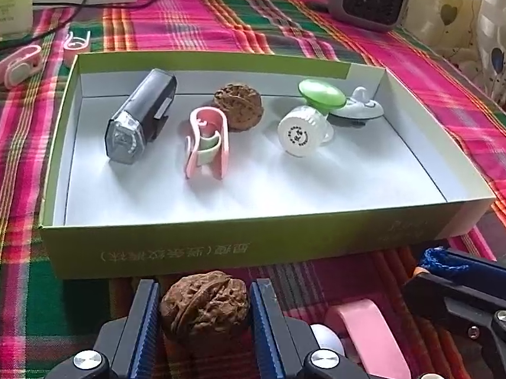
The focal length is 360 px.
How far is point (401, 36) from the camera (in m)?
0.47
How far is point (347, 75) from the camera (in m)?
0.26
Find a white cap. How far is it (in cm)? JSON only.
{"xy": [300, 133], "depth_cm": 20.9}
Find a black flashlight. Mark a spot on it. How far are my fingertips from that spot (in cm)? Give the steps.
Where the fingertips would meet: pixel (203, 292), depth ≈ 13.1 cm
Black flashlight: pixel (142, 118), depth ≈ 18.8 cm
Ahead = object depth − fingertip depth = 18.8 − 13.1 = 5.7 cm
Right of the fingertips ≈ -3.2 cm
Down from the fingertips ≈ -7.6 cm
Total distance = √(ahead² + right² + down²) = √(5.7² + (-3.2)² + (-7.6)²) = 10.0 cm
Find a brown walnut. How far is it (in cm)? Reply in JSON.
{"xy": [204, 309], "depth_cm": 10.5}
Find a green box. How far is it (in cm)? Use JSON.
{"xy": [252, 245], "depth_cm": 14.8}
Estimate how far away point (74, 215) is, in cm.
16.9
